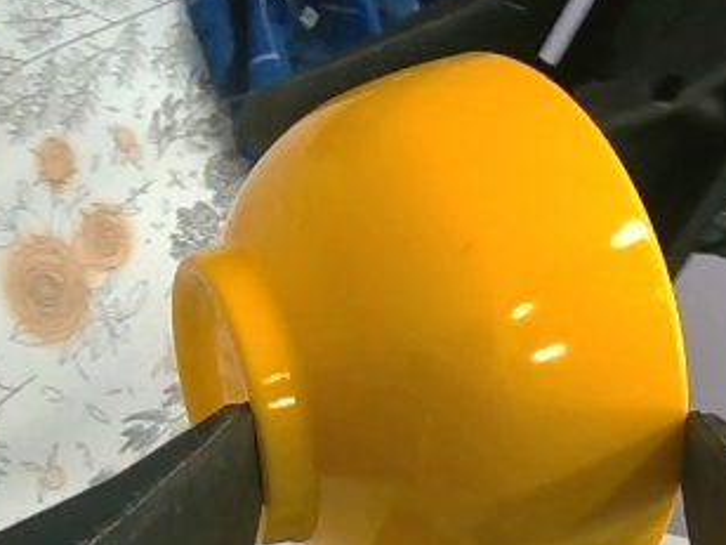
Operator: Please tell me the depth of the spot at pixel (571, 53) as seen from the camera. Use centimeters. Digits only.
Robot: 25.4
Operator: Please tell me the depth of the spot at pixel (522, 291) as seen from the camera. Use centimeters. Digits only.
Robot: 13.2
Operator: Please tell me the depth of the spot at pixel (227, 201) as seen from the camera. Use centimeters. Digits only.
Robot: 50.7
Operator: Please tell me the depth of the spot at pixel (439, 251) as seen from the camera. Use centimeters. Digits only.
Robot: 13.6
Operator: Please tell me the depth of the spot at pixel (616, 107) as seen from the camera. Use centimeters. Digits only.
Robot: 19.6
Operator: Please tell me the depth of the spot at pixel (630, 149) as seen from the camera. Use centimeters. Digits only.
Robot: 20.1
